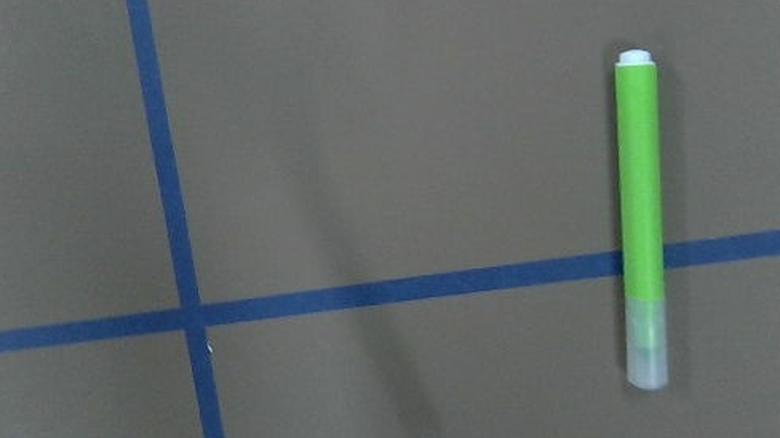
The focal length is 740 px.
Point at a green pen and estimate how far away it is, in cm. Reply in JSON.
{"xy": [635, 67], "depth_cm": 29.2}
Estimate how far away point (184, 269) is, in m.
0.332
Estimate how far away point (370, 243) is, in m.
0.318
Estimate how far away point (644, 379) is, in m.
0.299
